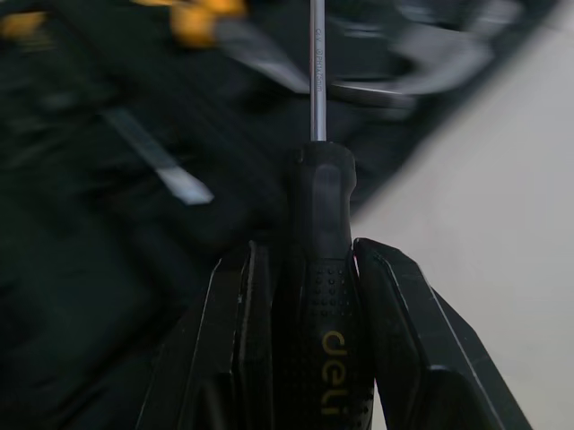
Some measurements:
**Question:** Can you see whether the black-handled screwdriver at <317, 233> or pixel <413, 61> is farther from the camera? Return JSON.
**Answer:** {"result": "pixel <413, 61>"}

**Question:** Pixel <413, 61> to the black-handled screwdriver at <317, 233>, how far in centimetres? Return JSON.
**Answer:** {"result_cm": 12.4}

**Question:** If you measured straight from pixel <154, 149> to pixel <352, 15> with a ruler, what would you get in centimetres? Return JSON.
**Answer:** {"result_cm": 11.8}

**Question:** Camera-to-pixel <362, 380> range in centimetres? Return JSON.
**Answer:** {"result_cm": 7.2}

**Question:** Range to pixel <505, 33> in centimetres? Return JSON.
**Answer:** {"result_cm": 17.3}

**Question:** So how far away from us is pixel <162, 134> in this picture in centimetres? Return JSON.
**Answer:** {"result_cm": 16.6}

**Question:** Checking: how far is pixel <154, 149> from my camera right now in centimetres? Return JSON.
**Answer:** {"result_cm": 16.5}

